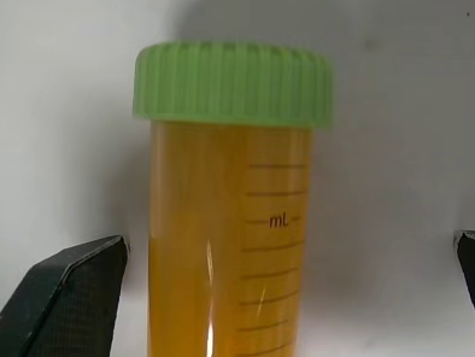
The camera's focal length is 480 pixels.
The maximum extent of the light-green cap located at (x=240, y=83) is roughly 3 centimetres.
